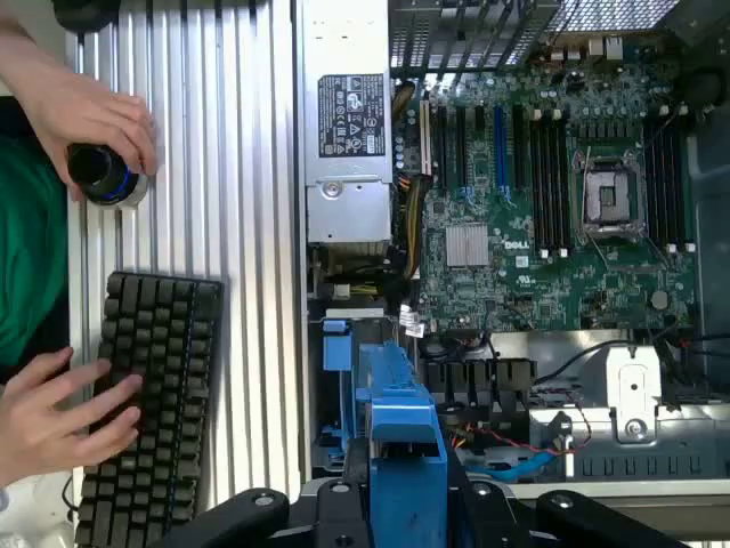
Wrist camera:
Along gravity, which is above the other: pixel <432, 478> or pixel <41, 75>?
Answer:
Pixel <432, 478>.
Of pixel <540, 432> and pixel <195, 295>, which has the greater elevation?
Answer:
Pixel <540, 432>.
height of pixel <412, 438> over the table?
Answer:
38.0 cm.
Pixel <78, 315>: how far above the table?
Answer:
1.8 cm.
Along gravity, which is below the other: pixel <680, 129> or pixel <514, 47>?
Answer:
Pixel <680, 129>.
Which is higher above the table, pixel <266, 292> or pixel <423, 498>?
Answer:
Pixel <423, 498>.
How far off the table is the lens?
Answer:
49.1 cm.
